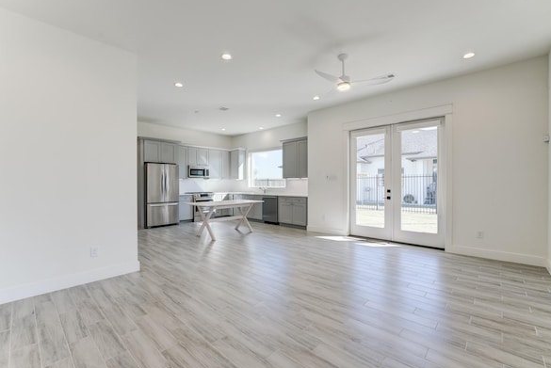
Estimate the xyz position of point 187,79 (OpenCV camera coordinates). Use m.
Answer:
(-1.46, -1.74, 4.19)

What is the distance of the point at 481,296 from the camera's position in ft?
8.63

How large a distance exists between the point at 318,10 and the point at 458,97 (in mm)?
3024

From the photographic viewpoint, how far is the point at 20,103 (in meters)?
2.54

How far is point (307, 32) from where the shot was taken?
2.90 metres

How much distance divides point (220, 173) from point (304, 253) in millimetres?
5165

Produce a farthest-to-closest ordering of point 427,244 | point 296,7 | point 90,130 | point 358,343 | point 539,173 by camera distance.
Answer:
point 427,244
point 539,173
point 90,130
point 296,7
point 358,343

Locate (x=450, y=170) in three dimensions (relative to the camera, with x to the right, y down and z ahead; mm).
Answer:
(2879, -219, 4227)

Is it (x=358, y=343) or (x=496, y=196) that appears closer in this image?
(x=358, y=343)

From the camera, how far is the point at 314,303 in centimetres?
247

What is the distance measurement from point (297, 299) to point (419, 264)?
2.11 meters

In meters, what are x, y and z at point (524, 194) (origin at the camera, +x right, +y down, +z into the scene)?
(3.52, 0.14, 3.66)

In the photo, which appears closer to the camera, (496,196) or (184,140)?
(496,196)

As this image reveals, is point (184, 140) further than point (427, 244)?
Yes

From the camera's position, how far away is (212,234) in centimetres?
514

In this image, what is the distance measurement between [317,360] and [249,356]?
0.46m

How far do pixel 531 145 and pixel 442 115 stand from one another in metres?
1.22

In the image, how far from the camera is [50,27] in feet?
8.87

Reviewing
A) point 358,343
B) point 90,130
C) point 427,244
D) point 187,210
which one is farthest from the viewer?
point 187,210

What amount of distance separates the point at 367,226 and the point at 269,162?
12.8ft

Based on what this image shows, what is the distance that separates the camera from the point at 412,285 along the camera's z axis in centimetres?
290

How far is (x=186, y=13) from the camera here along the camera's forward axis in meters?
2.56

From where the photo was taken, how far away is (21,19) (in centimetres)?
254
